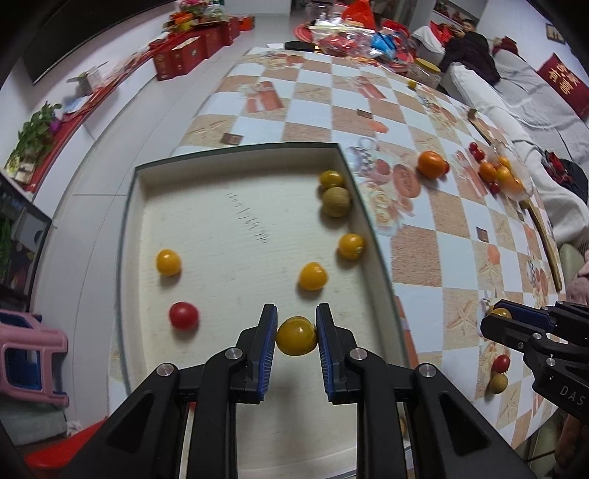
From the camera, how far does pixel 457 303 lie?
195mm

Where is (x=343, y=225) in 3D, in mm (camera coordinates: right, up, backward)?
(44, 25, -211)

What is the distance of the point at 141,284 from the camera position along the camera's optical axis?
166mm

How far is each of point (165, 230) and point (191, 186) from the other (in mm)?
52

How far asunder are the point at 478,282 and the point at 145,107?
1853mm

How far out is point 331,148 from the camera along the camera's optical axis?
21.1 cm

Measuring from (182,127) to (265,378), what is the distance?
1.347 metres

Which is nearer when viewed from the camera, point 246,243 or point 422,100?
point 246,243

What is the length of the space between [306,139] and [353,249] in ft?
0.518

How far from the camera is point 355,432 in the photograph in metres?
0.142

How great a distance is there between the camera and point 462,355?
17.4cm

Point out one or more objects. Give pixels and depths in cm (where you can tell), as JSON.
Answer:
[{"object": "seated person", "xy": [471, 48]}, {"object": "shallow cream tray", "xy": [236, 151], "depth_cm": 19.5}, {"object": "brownish round fruit", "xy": [336, 201], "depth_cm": 19.4}, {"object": "yellow cherry tomato", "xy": [296, 336], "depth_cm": 10.2}]

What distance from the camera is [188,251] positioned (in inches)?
7.15

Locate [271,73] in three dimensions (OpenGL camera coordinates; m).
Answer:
(-0.046, 0.322, -0.316)

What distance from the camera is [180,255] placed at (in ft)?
0.588

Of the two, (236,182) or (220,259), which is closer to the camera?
(220,259)

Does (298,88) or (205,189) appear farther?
(298,88)

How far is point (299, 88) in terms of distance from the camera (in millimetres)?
304
